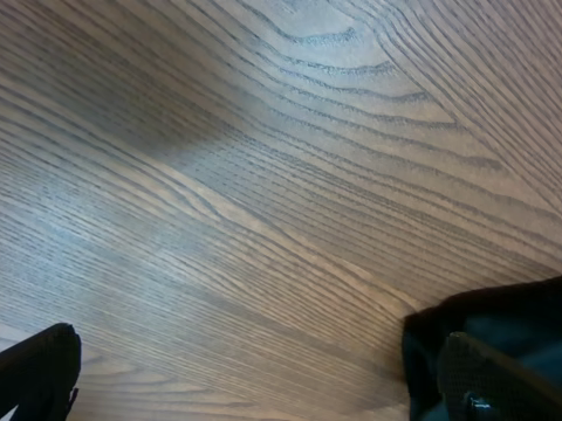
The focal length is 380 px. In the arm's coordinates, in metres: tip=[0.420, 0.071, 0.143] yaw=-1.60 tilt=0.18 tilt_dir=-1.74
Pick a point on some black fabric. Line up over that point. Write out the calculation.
Black fabric: at (556, 322)
Going straight down, the gripper lands at: (218, 152)
Error right in the image ≈ 0.269 m
Error up in the image ≈ -0.148 m
Image right, in the arm's axes = (cos(yaw), sin(yaw)) = (cos(-1.60), sin(-1.60)) = (-0.029, -1.000)
Image up, in the arm's axes = (-sin(yaw), cos(yaw)) = (1.000, -0.029)
Move = error right × image right + error up × image up = 0.269 × (-0.029, -1.000) + (-0.148) × (1.000, -0.029) = (-0.156, -0.265) m
New position = tip + move = (0.420, 0.071) + (-0.156, -0.265) = (0.264, -0.194) m
Distance to move = √((-0.156)² + (-0.265)²) = 0.308 m
Lined up before the move (within 0.02 m)? 0.308 ≥ 0.02, so no
